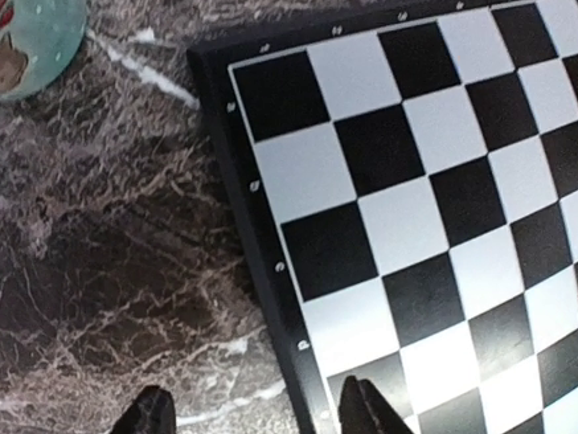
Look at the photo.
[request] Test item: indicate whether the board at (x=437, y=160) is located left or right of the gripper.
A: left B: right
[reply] B
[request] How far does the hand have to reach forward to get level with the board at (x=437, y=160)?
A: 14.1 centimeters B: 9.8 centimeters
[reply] B
